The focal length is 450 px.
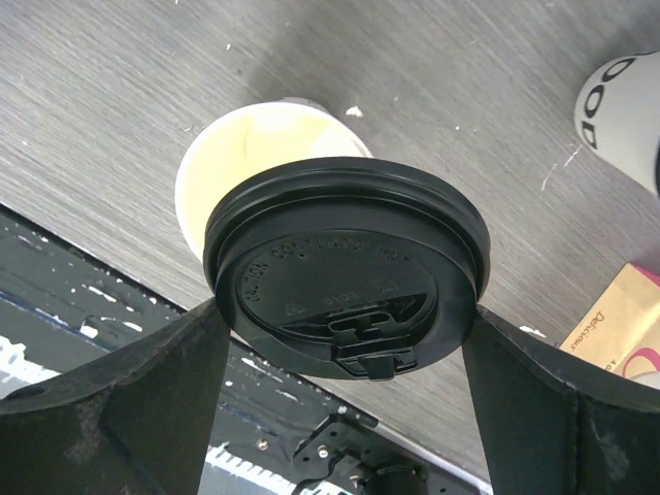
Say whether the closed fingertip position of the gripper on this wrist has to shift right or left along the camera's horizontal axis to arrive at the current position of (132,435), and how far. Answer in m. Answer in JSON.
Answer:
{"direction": "left", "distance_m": 0.041}

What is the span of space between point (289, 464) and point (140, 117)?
326mm

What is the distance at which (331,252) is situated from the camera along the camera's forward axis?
11.5cm

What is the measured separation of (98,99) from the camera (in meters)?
0.27

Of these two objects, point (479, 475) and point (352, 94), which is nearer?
point (352, 94)

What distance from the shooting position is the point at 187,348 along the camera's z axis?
108mm

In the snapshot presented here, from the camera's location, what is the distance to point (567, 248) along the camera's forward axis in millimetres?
329

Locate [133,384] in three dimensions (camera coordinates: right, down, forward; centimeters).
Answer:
(-3.5, 2.5, 8.2)

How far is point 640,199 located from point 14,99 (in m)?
0.42

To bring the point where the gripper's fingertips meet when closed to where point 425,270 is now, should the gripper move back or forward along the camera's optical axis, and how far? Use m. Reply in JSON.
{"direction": "back", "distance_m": 0.031}

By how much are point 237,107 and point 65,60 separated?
0.325ft

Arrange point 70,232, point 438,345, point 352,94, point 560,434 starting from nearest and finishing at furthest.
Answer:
point 560,434 < point 438,345 < point 352,94 < point 70,232

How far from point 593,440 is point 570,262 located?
1.013 ft

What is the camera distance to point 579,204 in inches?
12.35

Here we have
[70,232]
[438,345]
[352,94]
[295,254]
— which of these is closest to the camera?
[295,254]

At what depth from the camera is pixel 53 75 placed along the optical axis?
0.27 meters

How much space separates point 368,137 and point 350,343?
0.584 ft

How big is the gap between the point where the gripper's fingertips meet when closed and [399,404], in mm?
281

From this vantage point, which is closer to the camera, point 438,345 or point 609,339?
point 438,345

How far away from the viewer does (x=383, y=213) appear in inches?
4.25

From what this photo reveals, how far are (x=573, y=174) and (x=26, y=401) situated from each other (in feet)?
1.08

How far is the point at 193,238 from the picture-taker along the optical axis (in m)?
0.20

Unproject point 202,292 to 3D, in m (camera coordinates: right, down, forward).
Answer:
(-0.094, 0.033, 0.337)

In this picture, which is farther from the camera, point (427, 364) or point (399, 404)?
point (399, 404)

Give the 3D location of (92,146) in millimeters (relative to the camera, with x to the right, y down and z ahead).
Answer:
(-148, -63, 287)

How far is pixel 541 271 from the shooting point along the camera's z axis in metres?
0.34

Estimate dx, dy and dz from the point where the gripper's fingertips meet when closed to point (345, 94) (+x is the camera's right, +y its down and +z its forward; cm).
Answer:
(0.5, -11.5, 12.8)
